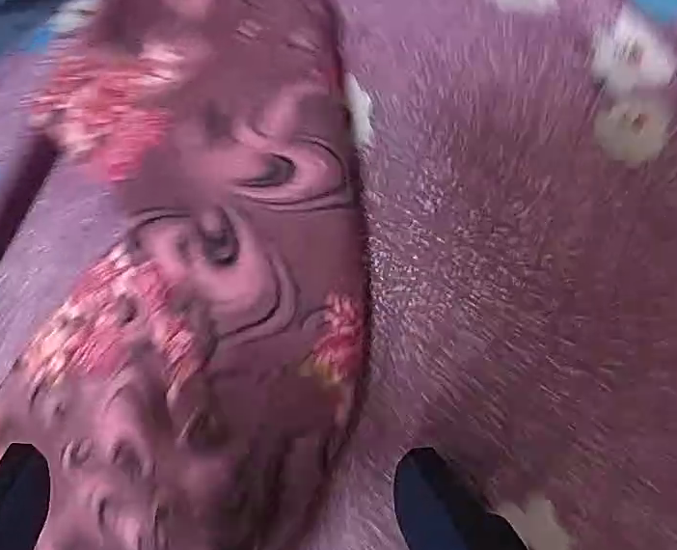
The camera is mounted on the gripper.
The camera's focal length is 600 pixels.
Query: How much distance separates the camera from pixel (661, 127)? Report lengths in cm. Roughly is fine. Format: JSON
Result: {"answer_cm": 11}
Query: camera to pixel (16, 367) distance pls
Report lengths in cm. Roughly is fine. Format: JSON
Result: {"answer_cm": 16}
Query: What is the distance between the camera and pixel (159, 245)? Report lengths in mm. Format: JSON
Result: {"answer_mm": 132}
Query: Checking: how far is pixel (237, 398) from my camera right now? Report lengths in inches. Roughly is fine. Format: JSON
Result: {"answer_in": 5}
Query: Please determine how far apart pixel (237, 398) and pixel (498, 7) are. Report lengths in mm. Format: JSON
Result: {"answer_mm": 111}
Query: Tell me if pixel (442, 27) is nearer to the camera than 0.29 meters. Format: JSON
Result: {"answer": true}
